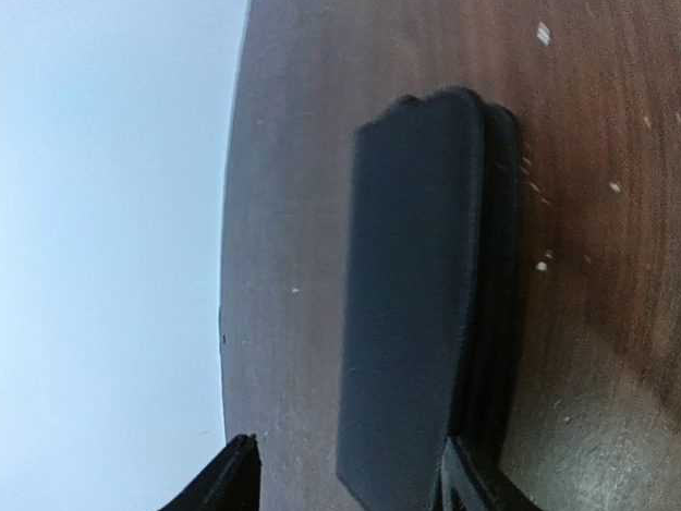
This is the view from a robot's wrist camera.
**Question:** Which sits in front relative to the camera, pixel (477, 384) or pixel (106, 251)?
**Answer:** It looks like pixel (477, 384) is nearer.

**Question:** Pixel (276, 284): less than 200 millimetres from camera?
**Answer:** no

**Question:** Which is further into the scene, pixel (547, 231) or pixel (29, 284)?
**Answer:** Pixel (29, 284), it's more distant.

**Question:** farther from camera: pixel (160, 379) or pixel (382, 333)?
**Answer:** It would be pixel (160, 379).

